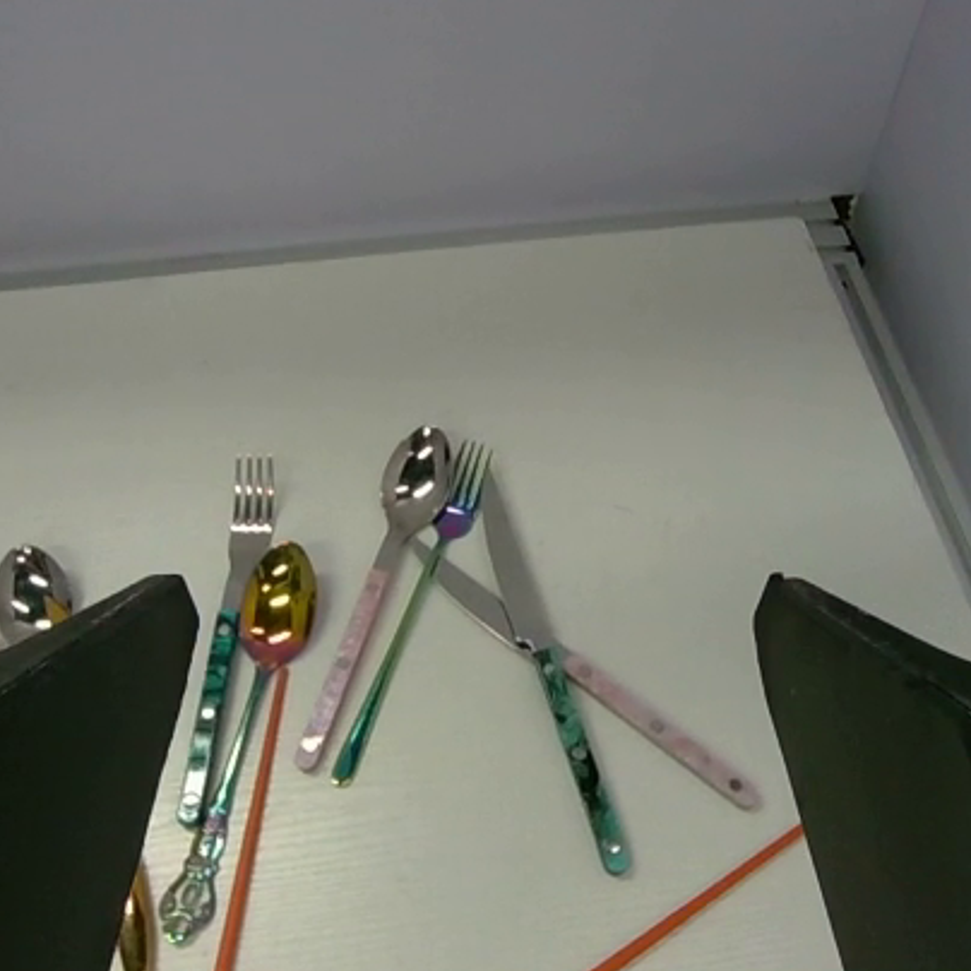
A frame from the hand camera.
The arm's lateral step to align the jaws with the orange-red chopstick located at column 686, row 912 is 4 in right.
Along the gripper's pointing direction, the orange-red chopstick located at column 686, row 912 lies ahead of the fingertips by 2 in.
